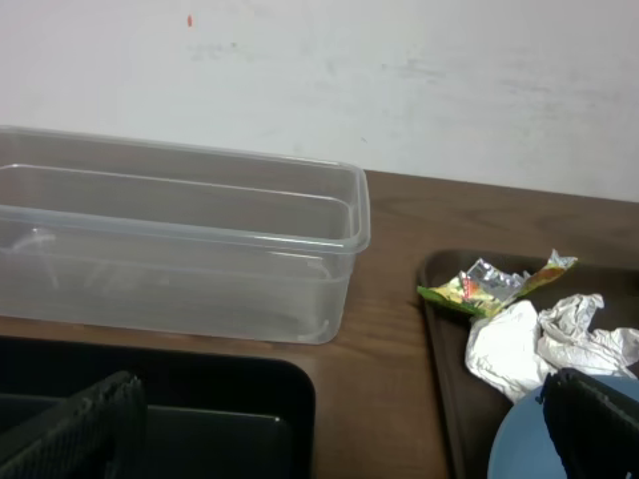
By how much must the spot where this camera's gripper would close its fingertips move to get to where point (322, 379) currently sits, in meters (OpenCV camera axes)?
(-0.001, 0.063, 0.203)

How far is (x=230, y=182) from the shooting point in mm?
384

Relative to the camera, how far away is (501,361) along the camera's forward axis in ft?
0.976

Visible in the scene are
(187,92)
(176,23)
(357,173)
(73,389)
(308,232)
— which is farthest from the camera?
(187,92)

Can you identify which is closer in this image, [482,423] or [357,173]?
[482,423]

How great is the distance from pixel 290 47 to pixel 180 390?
43.0cm

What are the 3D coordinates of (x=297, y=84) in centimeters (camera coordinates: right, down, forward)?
(-2.8, -20.0, 55.9)

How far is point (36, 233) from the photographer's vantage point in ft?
0.895

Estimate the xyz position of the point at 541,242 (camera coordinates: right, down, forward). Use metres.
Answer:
(0.256, 0.004, 0.485)

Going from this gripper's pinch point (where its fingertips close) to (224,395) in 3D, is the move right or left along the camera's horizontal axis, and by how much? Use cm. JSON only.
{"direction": "left", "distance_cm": 6.1}

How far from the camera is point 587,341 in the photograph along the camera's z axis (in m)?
0.297

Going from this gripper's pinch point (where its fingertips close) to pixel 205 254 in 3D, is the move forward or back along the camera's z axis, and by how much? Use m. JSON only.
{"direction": "forward", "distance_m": 0.179}

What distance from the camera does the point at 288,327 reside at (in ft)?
1.028

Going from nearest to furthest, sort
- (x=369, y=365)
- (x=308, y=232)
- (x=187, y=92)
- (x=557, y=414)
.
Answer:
1. (x=557, y=414)
2. (x=369, y=365)
3. (x=308, y=232)
4. (x=187, y=92)

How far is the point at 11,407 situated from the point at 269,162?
24.3cm

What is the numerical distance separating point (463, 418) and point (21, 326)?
31.4 cm

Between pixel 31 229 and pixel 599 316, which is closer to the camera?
pixel 31 229

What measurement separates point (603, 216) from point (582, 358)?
1.171 feet

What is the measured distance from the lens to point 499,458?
213 millimetres

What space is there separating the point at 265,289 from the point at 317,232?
0.393ft

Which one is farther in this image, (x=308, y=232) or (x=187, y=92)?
(x=187, y=92)

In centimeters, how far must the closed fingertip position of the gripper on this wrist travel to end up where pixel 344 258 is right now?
17.9

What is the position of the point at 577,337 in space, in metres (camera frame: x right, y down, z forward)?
(0.185, 0.070, 0.299)

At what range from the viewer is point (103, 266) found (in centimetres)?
28.7

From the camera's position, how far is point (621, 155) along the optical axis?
22.57 inches

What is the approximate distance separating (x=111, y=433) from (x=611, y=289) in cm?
47.1

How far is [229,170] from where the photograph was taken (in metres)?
0.380
